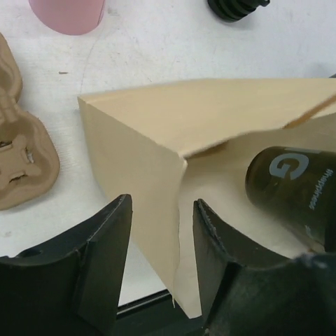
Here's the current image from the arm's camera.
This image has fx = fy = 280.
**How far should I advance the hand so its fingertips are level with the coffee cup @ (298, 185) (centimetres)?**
around 4.9 cm

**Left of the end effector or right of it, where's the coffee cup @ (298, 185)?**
right

